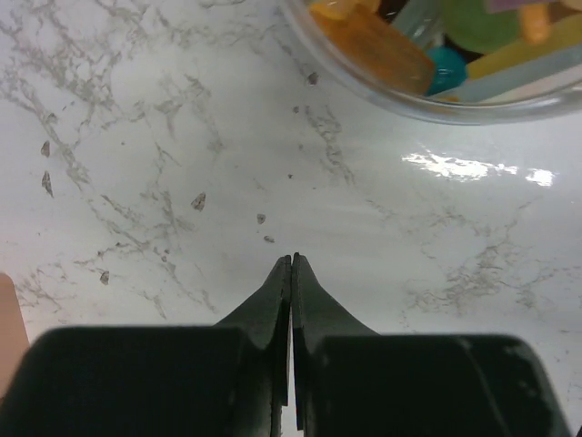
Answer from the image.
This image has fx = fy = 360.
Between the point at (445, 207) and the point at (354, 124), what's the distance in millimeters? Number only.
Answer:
56
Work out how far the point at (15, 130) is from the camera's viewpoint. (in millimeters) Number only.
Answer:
191
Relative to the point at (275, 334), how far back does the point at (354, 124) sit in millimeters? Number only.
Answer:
84
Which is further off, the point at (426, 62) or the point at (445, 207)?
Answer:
point at (445, 207)
